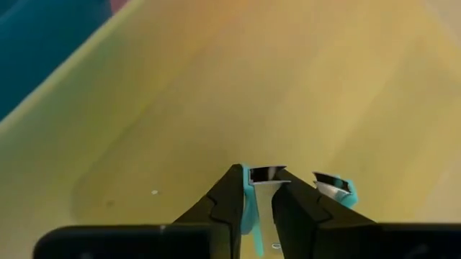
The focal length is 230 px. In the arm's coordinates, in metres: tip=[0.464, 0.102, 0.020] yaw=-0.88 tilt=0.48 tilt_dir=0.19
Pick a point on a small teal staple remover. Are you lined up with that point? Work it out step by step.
Small teal staple remover: pixel (247, 196)
Spot straight below the gripper: (253, 172)
Gap right in the picture ~ -0.009 m
Gap up in the picture ~ -0.007 m
Picture right, in the arm's axes = (cos(yaw), sin(yaw)) = (cos(-0.88), sin(-0.88)) = (0.637, -0.771)
Picture up, in the arm's axes = (-sin(yaw), cos(yaw)) = (0.771, 0.637)
Move = gap right * picture right + gap up * picture up = -0.009 * (0.637, -0.771) + (-0.007) * (0.771, 0.637) = (-0.011, 0.002) m
New position = tip + move = (0.464, 0.102) + (-0.011, 0.002) = (0.453, 0.104) m
Distance to move = sqrt((-0.011)**2 + 0.002**2) = 0.011 m
Lined up (within 0.02 m)? 0.011 < 0.02, so yes
